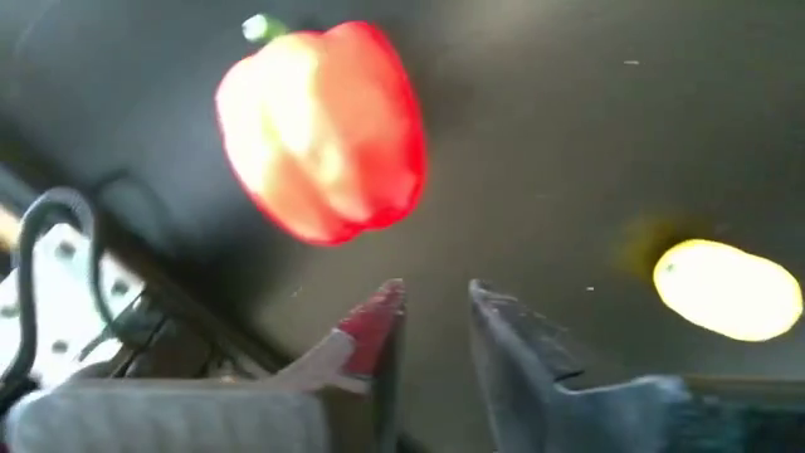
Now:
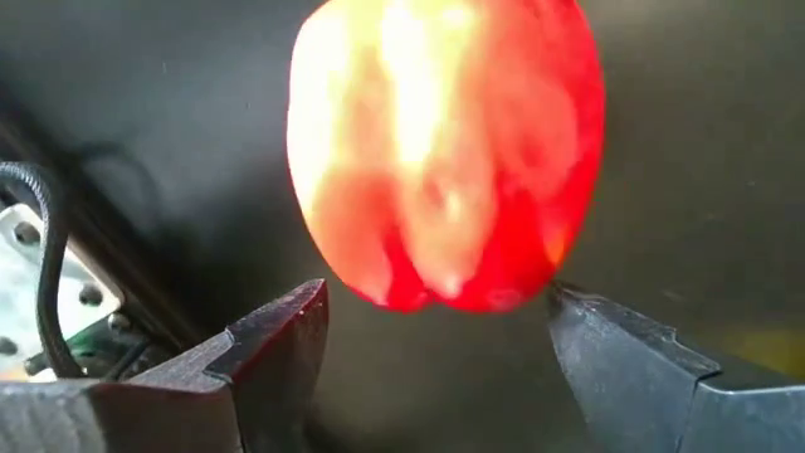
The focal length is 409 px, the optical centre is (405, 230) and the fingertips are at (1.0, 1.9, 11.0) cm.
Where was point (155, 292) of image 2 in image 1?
[174, 285]
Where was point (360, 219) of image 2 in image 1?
[287, 187]
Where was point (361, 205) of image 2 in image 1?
[283, 178]
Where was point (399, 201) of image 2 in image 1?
[302, 169]
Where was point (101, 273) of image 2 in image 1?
[126, 269]
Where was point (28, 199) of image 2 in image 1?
[65, 219]
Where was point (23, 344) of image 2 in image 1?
[74, 337]
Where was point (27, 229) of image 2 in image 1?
[67, 243]
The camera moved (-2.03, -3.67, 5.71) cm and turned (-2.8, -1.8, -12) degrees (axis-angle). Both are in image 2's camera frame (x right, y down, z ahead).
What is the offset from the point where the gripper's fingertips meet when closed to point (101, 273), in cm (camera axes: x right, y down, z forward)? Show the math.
Same point in image 1: (126, 269)
Lens distortion: small
With the camera's turn undone = (126, 269) rotated by (2.8, 1.8, 12) degrees = (144, 192)
Shift in y = 192 - 273 = -81 px
Pixels from centre = 192 - 230 = -38 px
Depth = (focal length × move down - pixels from centre × move ahead) / shift = (409 × (-3.67) - (-38) × 5.71) / (-81) = (-1501.03 - (-216.98)) / (-81) = -1284.05 / (-81) = 15.9 cm
Right of the camera ≈ -12.0 cm
Down from the camera ≈ 1.7 cm
From the fingertips = (right, down, depth) - fingertips = (-12.0, 1.7, 15.9) - (1.0, 1.9, 11.0) = (-13.0, -0.2, 4.9) cm
Would closing now pinch that exact spot? no
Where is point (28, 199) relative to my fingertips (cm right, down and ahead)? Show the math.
Same point in image 1: (65, 219)
Lens distortion: small
With the camera's turn undone = (65, 219) rotated by (2.8, 1.8, 12) degrees = (95, 132)
Shift in x = 95 - 28 = 67 px
Pixels from centre = 95 - 405 = -310 px
Depth = (focal length × move right - pixels from centre × move ahead) / shift = (409 × (-2.03) - (-310) × 5.71) / 67 = (-830.27 - (-1770.1)) / 67 = 939.83 / 67 = 14.0 cm
Right of the camera ≈ -13.1 cm
Down from the camera ≈ -1.1 cm
From the fingertips = (right, down, depth) - fingertips = (-13.1, -1.1, 14.0) - (1.0, 1.9, 11.0) = (-14.1, -3.0, 3.0) cm
Would closing now pinch that exact spot? no
